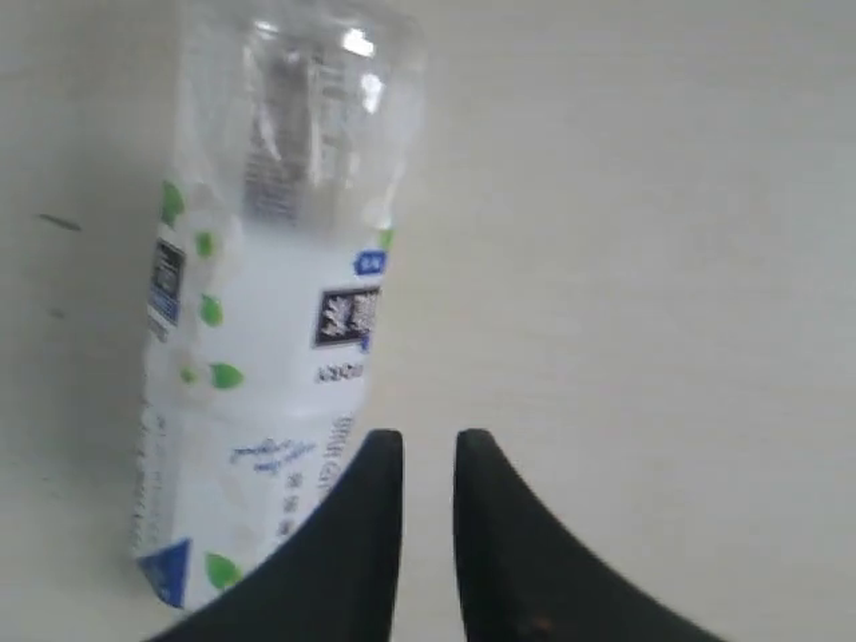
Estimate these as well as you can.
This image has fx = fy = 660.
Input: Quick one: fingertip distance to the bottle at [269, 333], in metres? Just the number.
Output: 0.063
